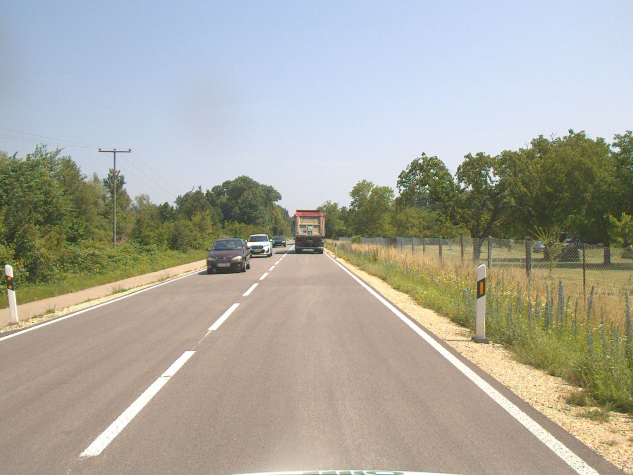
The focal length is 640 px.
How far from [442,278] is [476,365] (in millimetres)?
12324

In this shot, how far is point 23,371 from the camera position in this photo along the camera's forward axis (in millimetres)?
7669

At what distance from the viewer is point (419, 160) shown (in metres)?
45.9

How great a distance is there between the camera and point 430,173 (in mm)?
43830

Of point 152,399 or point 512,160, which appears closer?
point 152,399

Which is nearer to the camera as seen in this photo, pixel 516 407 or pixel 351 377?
pixel 516 407

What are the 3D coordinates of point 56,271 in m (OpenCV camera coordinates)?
(-9.94, 1.25, 24.51)

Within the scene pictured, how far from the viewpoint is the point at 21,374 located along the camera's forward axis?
7.51 metres

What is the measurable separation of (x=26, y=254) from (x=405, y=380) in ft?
58.1

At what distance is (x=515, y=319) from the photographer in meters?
9.81

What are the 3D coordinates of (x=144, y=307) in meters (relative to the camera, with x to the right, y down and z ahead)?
(-3.93, 1.52, 14.59)

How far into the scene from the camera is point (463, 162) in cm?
4615

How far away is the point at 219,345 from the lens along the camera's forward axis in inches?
353

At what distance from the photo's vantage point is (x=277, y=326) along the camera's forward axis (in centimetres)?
1084

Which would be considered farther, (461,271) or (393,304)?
(461,271)

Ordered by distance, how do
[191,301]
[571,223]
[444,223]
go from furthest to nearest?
[571,223]
[444,223]
[191,301]

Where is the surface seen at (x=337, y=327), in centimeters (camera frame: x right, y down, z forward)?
(35, 144, 1073)

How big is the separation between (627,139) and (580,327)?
130 feet

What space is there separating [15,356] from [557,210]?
51732 millimetres

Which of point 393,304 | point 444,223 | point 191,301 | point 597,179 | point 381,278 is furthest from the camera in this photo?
point 597,179

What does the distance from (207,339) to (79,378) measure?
8.58ft

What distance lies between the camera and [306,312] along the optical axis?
1285cm

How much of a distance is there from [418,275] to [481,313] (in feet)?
39.9
